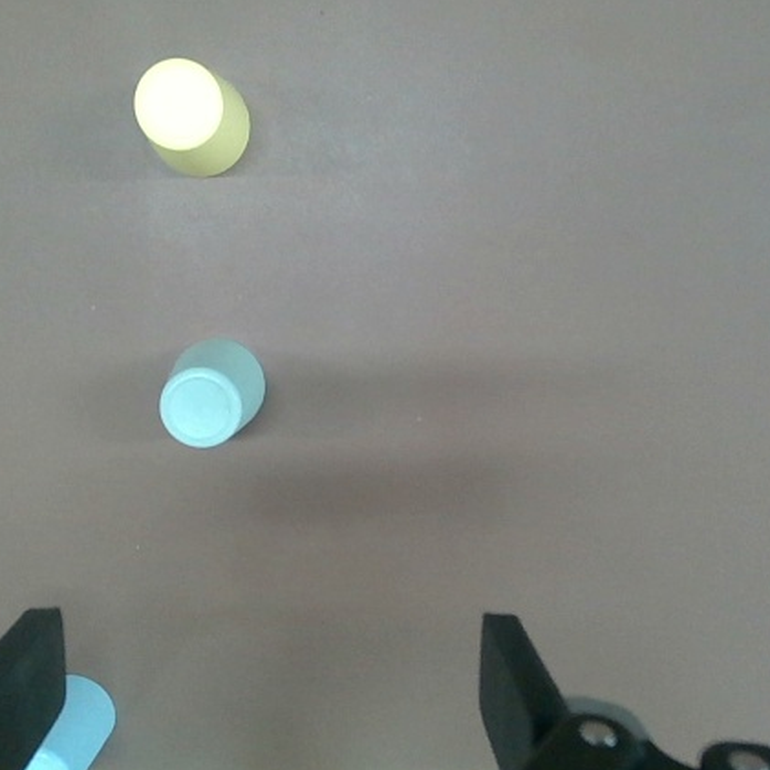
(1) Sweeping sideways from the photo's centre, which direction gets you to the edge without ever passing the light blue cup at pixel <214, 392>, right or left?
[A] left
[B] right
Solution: B
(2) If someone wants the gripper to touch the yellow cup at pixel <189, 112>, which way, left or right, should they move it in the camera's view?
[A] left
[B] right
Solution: A
